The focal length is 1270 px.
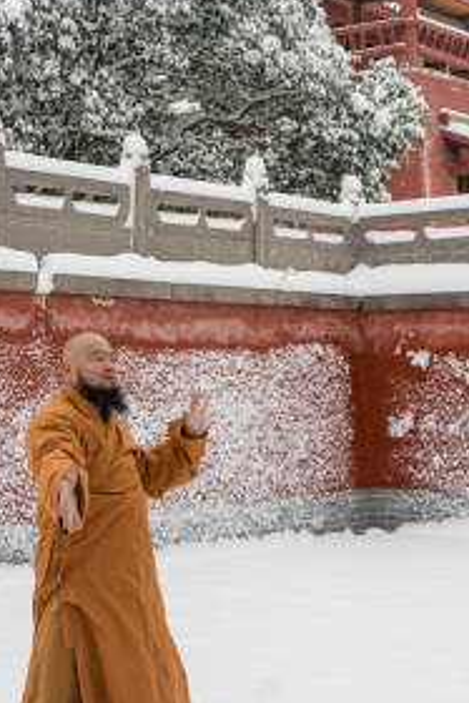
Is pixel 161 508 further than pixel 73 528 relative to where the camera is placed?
Yes

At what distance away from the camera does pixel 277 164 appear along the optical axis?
12898 mm

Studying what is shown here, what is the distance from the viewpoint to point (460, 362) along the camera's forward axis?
1154 centimetres

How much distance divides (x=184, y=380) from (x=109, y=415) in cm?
627

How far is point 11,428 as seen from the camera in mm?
9184

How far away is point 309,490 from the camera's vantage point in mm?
11716

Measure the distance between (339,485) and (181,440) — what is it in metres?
7.82

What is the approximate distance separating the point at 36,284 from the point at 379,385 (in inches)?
160

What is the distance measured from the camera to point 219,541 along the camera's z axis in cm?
1083

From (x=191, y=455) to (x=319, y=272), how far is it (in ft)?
24.8

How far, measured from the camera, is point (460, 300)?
37.5 ft

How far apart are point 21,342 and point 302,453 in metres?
3.36

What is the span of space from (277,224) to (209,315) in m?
1.35

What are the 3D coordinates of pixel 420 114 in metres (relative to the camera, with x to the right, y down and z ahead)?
(1.85, -2.36, 12.56)

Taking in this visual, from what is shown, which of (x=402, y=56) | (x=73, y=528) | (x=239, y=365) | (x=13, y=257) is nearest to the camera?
(x=73, y=528)

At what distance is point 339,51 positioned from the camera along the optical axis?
12448 millimetres

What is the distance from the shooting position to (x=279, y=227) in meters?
11.6

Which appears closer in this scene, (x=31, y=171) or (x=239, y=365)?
(x=31, y=171)

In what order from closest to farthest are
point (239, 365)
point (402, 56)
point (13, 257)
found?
point (13, 257) → point (239, 365) → point (402, 56)

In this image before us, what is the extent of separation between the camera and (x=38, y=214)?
30.5 ft

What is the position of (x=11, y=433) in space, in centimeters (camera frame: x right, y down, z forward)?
(-159, 57, 919)

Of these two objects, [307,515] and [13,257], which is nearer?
[13,257]

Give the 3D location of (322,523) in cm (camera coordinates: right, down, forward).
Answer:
(79, 154, 1181)
